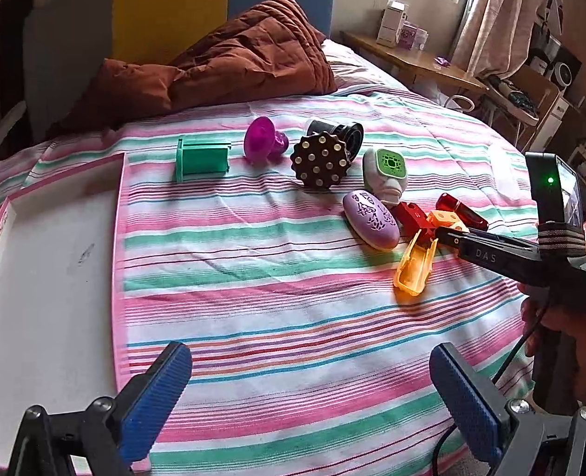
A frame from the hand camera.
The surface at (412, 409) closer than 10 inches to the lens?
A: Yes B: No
A
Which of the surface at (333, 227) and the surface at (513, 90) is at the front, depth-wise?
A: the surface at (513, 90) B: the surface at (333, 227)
B
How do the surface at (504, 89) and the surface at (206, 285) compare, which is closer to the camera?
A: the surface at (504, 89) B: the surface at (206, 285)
B
